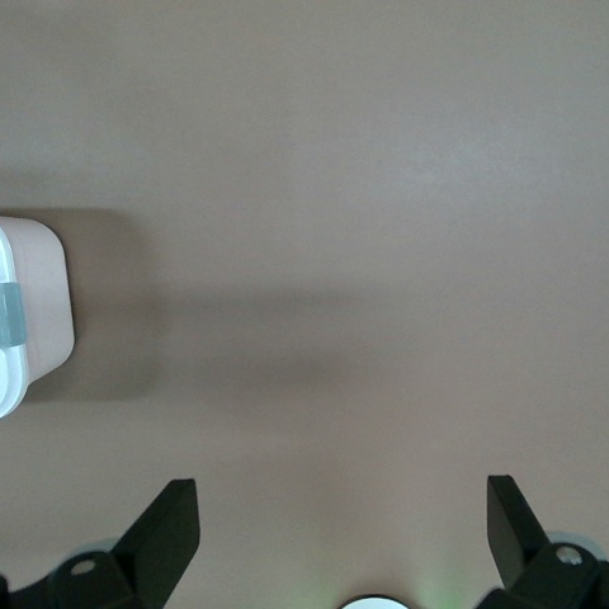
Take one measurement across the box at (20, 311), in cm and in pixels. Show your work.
Real span ≈ 20.4 cm
Opposite edges: (20, 220), (20, 401)
Apparent span = 401 − 220 = 181 px
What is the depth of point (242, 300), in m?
0.639
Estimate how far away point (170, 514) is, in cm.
12.9
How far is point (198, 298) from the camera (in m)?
0.639
